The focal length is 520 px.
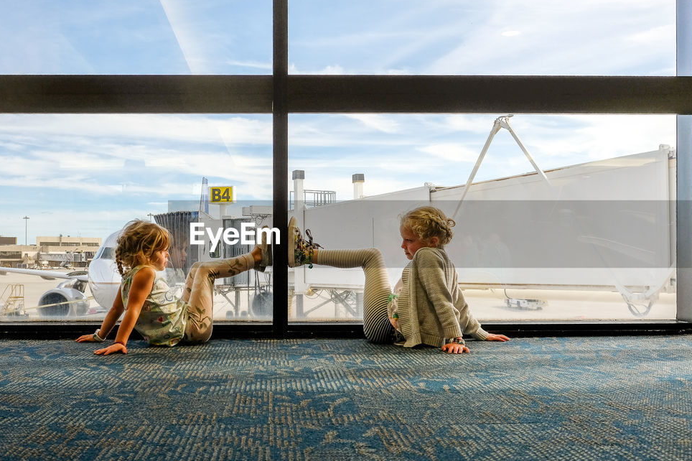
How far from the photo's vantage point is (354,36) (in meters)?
3.32

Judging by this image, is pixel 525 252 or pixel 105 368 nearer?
pixel 105 368

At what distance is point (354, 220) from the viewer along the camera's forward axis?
345 cm

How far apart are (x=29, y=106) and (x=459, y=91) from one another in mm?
2590

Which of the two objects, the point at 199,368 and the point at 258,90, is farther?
the point at 258,90

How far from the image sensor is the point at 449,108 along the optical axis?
3220 millimetres

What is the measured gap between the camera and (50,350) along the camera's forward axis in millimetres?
2639

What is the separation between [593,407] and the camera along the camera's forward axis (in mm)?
1724

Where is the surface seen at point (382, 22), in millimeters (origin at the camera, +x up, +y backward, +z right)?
(1327, -3357, 230)

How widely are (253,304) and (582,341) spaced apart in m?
1.98

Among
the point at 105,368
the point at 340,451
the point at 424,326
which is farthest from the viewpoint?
the point at 424,326

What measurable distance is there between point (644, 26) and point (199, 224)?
312 cm

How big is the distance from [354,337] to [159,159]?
167 centimetres

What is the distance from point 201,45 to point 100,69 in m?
0.64

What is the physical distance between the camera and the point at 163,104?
3.07 metres

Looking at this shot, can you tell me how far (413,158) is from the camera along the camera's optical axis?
3454mm

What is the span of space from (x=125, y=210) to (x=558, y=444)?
2.76m

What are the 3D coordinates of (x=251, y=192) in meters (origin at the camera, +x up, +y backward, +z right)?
(0.24, -3.23, -0.60)

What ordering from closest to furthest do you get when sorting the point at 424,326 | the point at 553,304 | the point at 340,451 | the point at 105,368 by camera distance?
the point at 340,451 → the point at 105,368 → the point at 424,326 → the point at 553,304

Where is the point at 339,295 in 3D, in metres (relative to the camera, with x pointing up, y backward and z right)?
(-0.43, -3.42, -0.04)

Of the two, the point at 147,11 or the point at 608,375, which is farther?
the point at 147,11

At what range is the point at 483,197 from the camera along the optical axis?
3.57 m

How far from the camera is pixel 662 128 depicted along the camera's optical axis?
3526 mm
